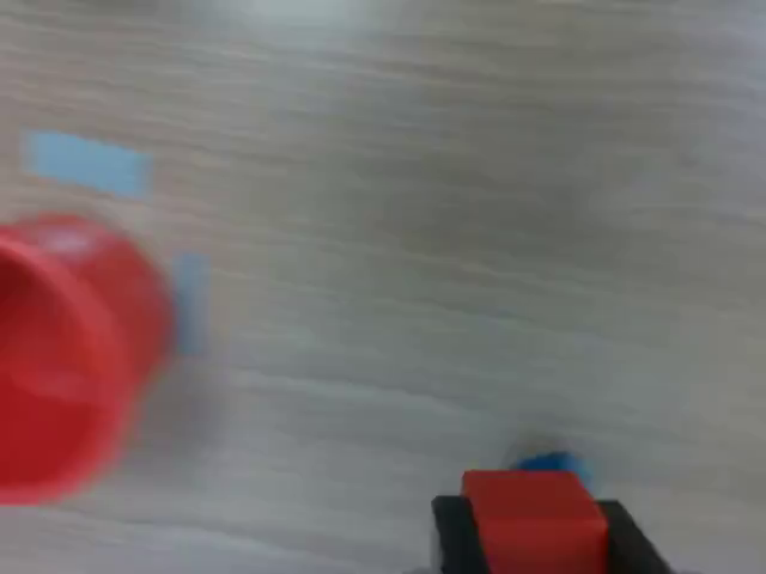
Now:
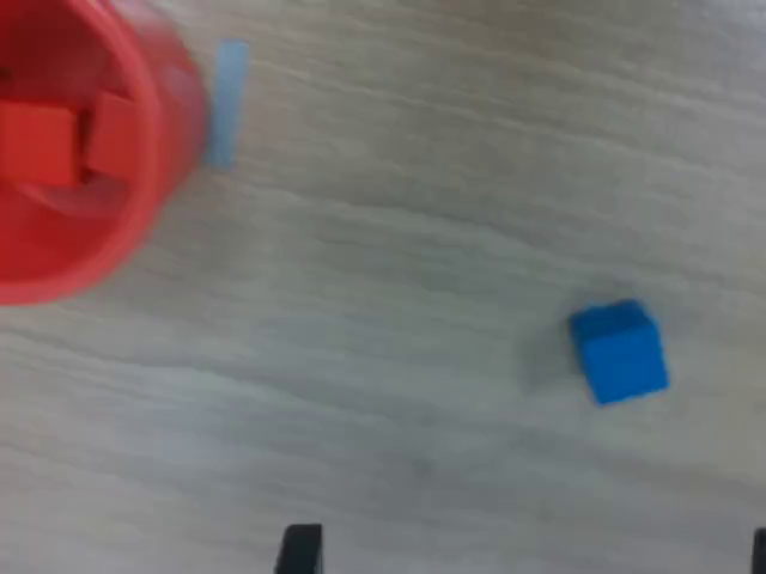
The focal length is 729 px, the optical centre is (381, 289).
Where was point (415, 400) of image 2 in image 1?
[353, 548]
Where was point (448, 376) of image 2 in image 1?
[380, 525]
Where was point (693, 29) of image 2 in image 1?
[561, 229]
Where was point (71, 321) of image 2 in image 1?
hidden
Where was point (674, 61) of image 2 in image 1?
[548, 255]
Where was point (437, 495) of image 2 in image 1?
out of view
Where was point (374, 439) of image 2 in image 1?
out of view
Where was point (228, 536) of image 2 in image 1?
out of view
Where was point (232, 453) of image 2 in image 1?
out of view
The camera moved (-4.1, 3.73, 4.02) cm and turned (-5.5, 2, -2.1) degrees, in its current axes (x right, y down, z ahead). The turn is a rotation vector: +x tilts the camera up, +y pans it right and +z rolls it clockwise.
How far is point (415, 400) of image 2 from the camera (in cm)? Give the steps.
Match in image 1: (353, 548)
Lens distortion: small
Without the rotation = (353, 548) rotated by (5.5, -2, 2.1) degrees = (321, 470)
Shift in x = 321 - 415 = -94 px
Pixels from centre = 321 - 381 = -60 px
Depth = (focal length · move right - pixels from centre · move ahead) / shift = (729 · (-4.1) - (-60) · 4.02) / (-94) = (-2988.9 - (-241.2)) / (-94) = -2747.7 / (-94) = 29.2 cm
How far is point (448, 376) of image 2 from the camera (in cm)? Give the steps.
Match in image 1: (380, 525)
Lens distortion: small
Without the rotation = (380, 525) rotated by (5.5, -2, 2.1) degrees = (348, 449)
Shift in x = 348 - 448 = -100 px
Pixels from centre = 348 - 381 = -33 px
Depth = (focal length · move right - pixels from centre · move ahead) / shift = (729 · (-4.1) - (-33) · 4.02) / (-100) = (-2988.9 - (-132.66)) / (-100) = -2856.24 / (-100) = 28.6 cm
